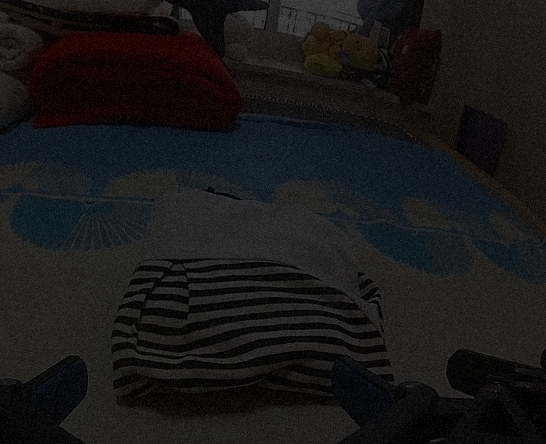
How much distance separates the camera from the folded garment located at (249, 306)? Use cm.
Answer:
Looks like 33.1 cm.
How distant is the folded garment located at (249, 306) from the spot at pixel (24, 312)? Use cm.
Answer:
Somewhere around 24.9 cm.
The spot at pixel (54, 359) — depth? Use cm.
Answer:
Looks like 29.7 cm.
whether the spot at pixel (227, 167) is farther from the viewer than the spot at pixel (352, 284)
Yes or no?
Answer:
Yes
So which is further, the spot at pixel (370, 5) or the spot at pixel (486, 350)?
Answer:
The spot at pixel (370, 5) is the farther one.
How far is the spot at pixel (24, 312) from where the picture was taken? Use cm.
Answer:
Estimated at 33.4 cm.
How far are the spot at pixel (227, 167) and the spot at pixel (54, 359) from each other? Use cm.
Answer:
About 57.0 cm.
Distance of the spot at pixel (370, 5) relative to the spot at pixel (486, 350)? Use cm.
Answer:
Somewhere around 195.4 cm.
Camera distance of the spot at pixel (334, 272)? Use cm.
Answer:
Close to 40.5 cm.
